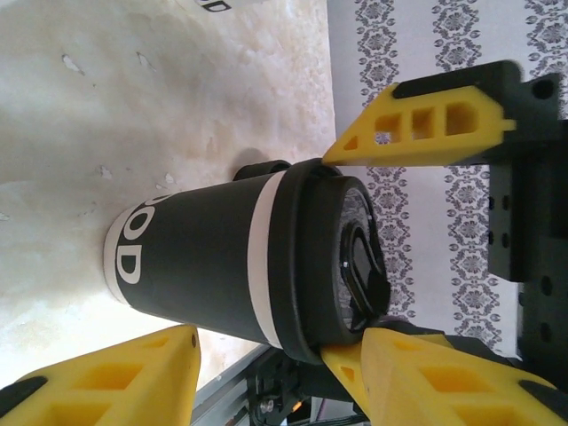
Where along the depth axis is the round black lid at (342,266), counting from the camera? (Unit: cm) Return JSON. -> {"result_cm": 13.0}
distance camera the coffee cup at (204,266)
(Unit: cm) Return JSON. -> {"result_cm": 13.7}
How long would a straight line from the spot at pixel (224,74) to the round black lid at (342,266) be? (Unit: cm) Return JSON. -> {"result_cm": 22.6}
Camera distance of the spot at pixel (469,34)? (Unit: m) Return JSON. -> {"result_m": 0.582}
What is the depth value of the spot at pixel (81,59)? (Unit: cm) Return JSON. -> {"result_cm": 17.3}
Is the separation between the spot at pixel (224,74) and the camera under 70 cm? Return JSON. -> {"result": true}
